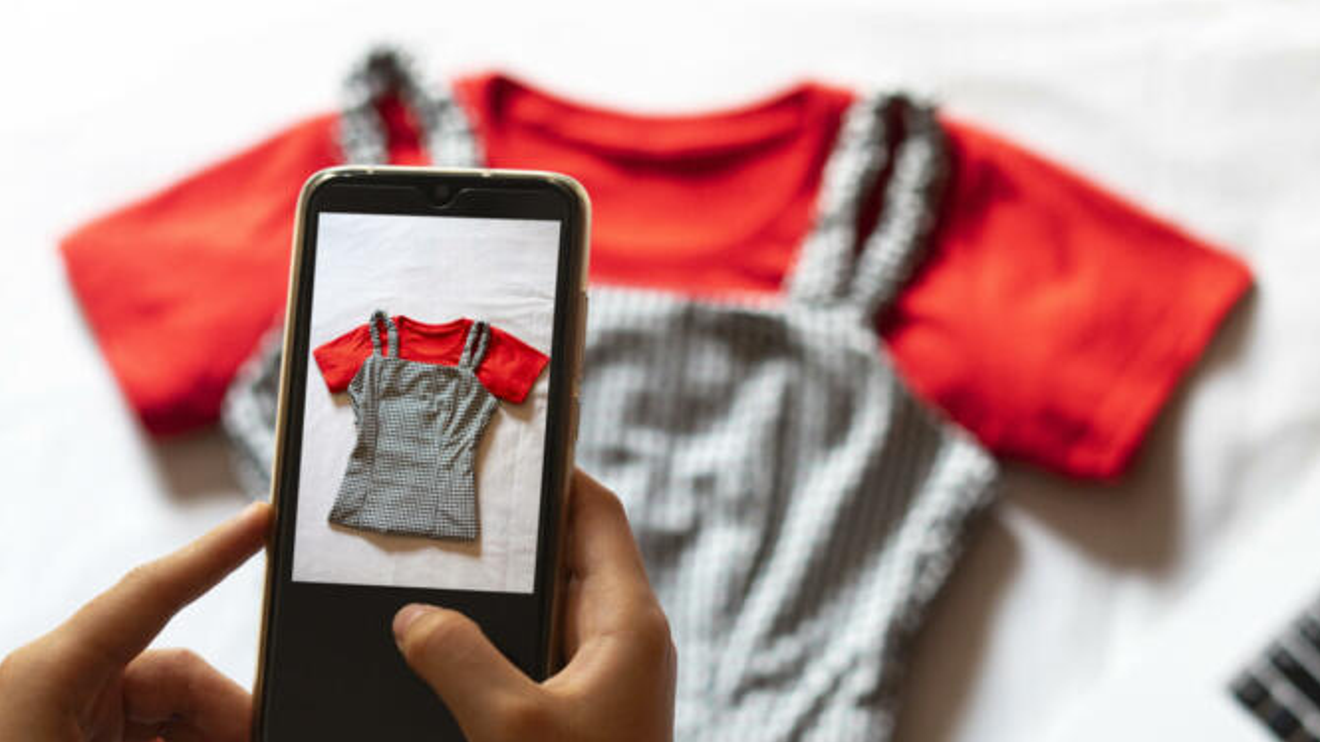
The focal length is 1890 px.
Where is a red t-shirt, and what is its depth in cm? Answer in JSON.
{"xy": [711, 219], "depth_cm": 74.6}
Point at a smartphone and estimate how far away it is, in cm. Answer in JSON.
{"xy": [417, 455], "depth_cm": 53.4}
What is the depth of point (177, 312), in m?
0.74
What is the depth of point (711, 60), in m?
0.79
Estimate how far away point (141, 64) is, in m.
0.80
